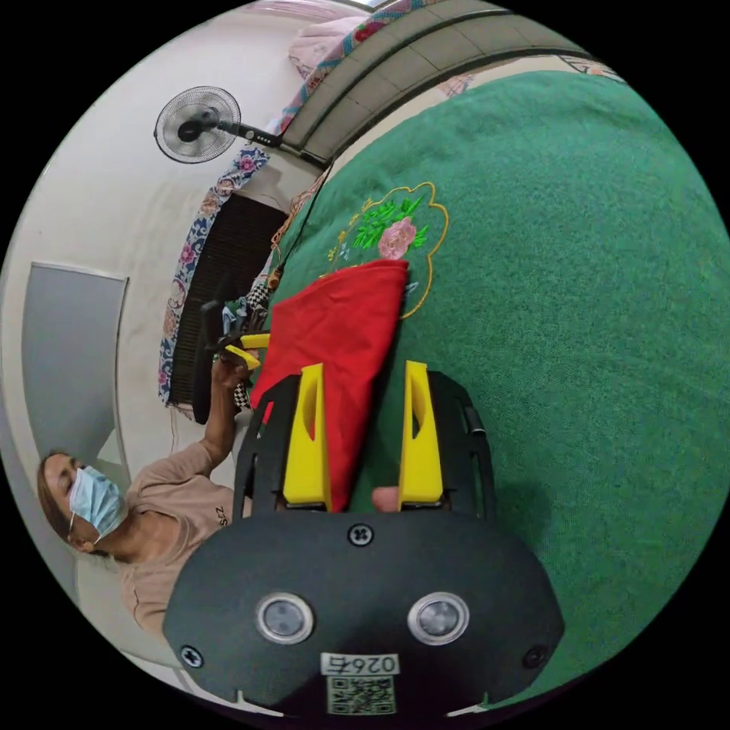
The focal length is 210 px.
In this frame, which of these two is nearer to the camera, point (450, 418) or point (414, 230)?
point (450, 418)

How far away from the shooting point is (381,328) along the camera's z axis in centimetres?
20.0

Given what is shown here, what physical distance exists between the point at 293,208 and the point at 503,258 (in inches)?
42.40

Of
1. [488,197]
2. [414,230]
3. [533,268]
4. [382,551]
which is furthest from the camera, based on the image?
[414,230]

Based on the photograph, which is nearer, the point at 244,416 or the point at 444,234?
the point at 444,234

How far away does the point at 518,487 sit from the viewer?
94 mm

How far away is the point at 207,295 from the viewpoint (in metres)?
1.062

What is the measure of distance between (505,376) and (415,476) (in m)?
0.093

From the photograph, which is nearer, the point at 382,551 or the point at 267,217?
the point at 382,551

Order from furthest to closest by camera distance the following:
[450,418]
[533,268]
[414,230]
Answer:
[414,230], [533,268], [450,418]

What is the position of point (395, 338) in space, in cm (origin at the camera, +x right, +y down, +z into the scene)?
(2.9, -2.5, 20.7)

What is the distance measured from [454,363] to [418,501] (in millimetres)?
112

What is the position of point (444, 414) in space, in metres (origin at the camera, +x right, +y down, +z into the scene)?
(0.033, 0.021, 0.085)

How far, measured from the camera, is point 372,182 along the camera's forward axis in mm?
316

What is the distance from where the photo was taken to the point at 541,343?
0.331 ft

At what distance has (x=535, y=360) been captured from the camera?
0.337 feet

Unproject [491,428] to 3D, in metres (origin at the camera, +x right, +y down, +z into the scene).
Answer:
(0.079, 0.039, 0.117)

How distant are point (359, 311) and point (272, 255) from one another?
1.104 meters

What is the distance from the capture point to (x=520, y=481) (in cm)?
9.4

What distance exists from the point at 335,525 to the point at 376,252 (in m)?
0.291

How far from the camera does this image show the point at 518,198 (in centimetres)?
11.5

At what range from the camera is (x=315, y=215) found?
1.765 feet

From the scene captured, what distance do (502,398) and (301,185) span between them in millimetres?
1856
